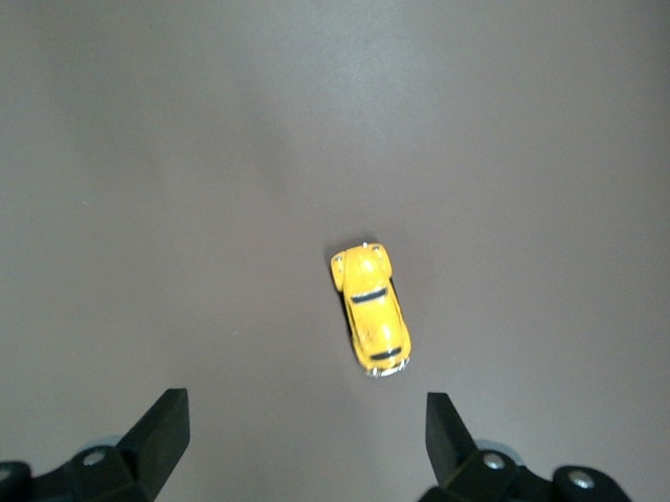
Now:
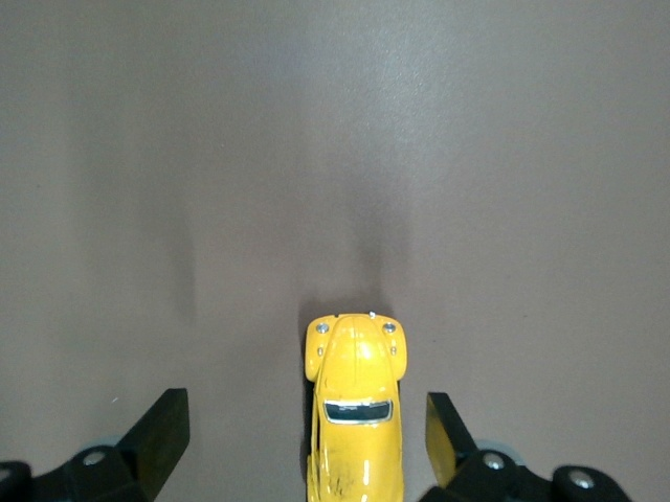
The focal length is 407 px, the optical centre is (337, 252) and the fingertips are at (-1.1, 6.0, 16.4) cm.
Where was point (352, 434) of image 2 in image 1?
[369, 308]
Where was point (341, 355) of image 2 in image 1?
[352, 270]
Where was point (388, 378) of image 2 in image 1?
[382, 275]
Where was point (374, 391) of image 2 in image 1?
[376, 284]
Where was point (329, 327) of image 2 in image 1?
[342, 257]
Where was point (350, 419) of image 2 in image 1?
[366, 300]
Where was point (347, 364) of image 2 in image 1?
[357, 274]
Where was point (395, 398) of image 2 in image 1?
[388, 285]
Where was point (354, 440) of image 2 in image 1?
[371, 310]
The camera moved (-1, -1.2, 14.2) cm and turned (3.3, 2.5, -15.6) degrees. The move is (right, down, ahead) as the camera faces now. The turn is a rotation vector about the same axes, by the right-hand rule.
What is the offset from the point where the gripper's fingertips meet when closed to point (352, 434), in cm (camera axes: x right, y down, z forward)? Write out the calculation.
In image 1: (369, 308)
Lens distortion: small
Without the rotation = (369, 308) rotated by (-3.3, -2.5, 15.6) degrees = (332, 336)
Shift in y = 336 - 434 = -98 px
Pixels from centre = 336 - 252 = 84 px
Depth = (focal length * move down - pixels from centre * move ahead) / shift = (407 * (-1.2) - 84 * 14.2) / (-98) = (-488.4 - 1192.8) / (-98) = -1681.2 / (-98) = 17.2 cm
Right of the camera = (x - centre x) * depth / focal length = (352 - 337) * 17.2 / 407 = 0.6 cm
Down from the camera = (y - centre y) * depth / focal length = (434 - 252) * 17.2 / 407 = 7.7 cm
Offset = (right, down, depth) - fingertips = (0.6, 7.7, 17.2) - (-1.1, 6.0, 16.4) = (1.7, 1.7, 0.8) cm
Between the fingers? no
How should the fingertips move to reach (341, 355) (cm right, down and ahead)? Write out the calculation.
In image 1: (352, 270)
Lens distortion: small
Without the rotation = (352, 270) rotated by (-3.3, -2.5, 15.6) degrees = (326, 294)
Shift in y = 294 - 355 = -61 px
Pixels from centre = 294 - 252 = 42 px
Depth = (focal length * move down - pixels from centre * move ahead) / shift = (407 * (-1.2) - 42 * 14.2) / (-61) = (-488.4 - 596.4) / (-61) = -1084.8 / (-61) = 17.8 cm
Right of the camera = (x - centre x) * depth / focal length = (341 - 337) * 17.8 / 407 = 0.2 cm
Down from the camera = (y - centre y) * depth / focal length = (355 - 252) * 17.8 / 407 = 4.5 cm
Offset = (right, down, depth) - fingertips = (0.2, 4.5, 17.8) - (-1.1, 6.0, 16.4) = (1.3, -1.5, 1.4) cm
Between the fingers? maybe
